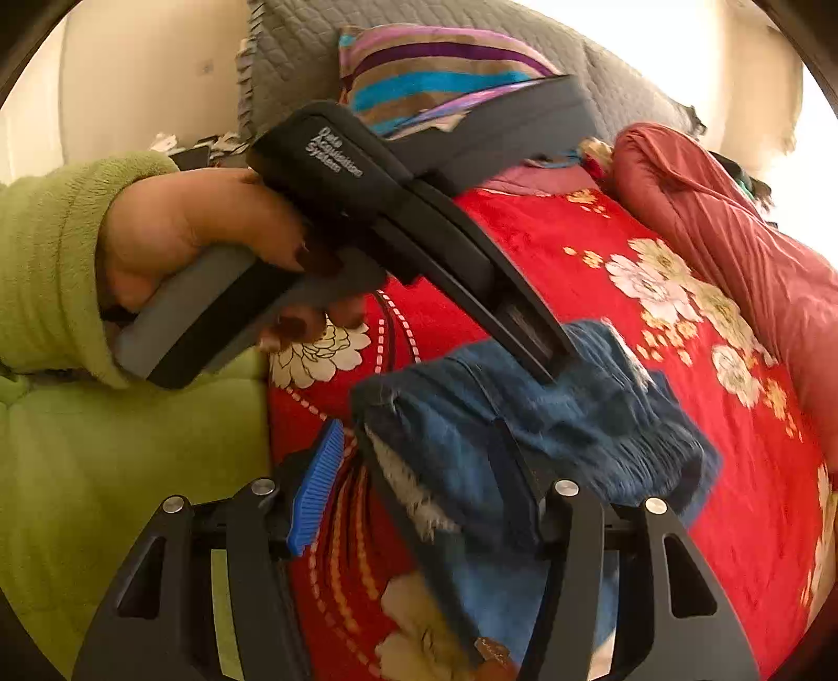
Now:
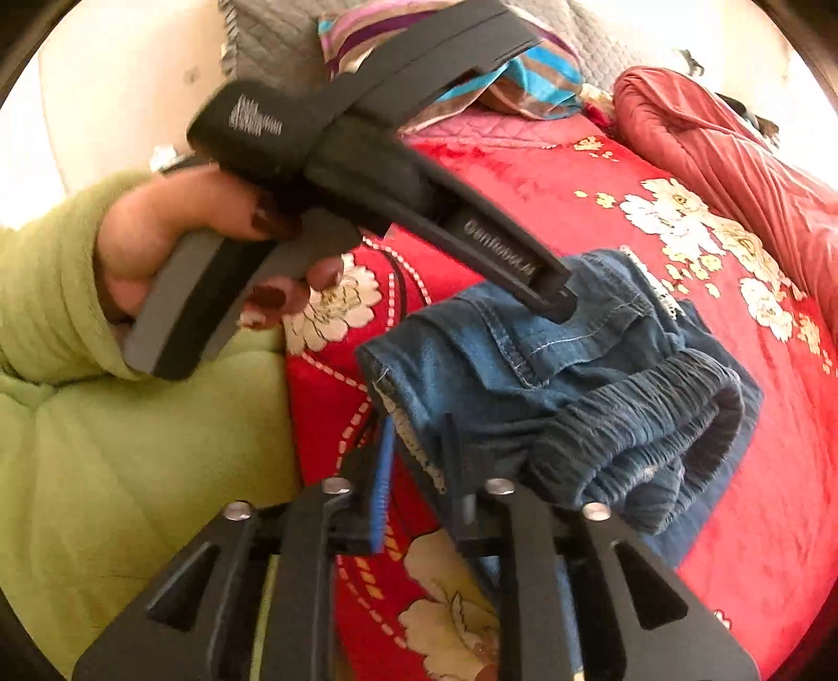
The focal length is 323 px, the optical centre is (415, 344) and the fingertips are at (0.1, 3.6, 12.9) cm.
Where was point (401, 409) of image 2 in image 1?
[394, 453]
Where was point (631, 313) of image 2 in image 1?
[613, 384]
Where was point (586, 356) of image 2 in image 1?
[572, 417]
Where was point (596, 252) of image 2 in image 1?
[581, 323]
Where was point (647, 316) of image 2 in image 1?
[627, 390]
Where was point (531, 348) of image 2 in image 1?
[523, 406]
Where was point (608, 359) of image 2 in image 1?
[590, 420]
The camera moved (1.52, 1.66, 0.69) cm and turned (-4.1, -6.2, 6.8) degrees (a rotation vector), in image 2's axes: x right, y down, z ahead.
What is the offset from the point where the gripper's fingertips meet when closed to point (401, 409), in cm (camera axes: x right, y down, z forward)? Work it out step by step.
In image 1: (394, 453)
Lens distortion: small
Corrected for the turn = (394, 453) rotated by (4.1, 6.2, -6.8) degrees = (440, 428)
Shift in x = 440 − 401 = 39 px
Pixels from centre = 440 − 415 = 25 px
Depth = (focal length × move right − pixels from centre × move ahead) / shift = (323 × 1.52 − 25 × 0.69) / 39 = (490.96 − 17.25) / 39 = 473.71 / 39 = 12.1 cm
Right of the camera = (x − centre x) × depth / focal length = (401 − 415) × 12.1 / 323 = -0.5 cm
Down from the camera = (y − centre y) × depth / focal length = (409 − 344) × 12.1 / 323 = 2.4 cm
Offset = (right, down, depth) − fingertips = (-0.5, 2.4, 12.1) − (0.1, 3.6, 12.9) = (-0.6, -1.2, -0.8) cm
Would closing now pinch that exact spot? maybe
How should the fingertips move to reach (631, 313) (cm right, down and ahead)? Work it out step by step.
In image 1: (613, 384)
Lens distortion: too large to triangulate
Depth by eye ≈ 14.3 cm
Right of the camera ≈ 11.5 cm
Down from the camera ≈ -1.7 cm
Offset = (right, down, depth) − fingertips = (11.5, -1.7, 14.3) − (0.1, 3.6, 12.9) = (11.4, -5.3, 1.4) cm
Would closing now pinch that exact spot? no
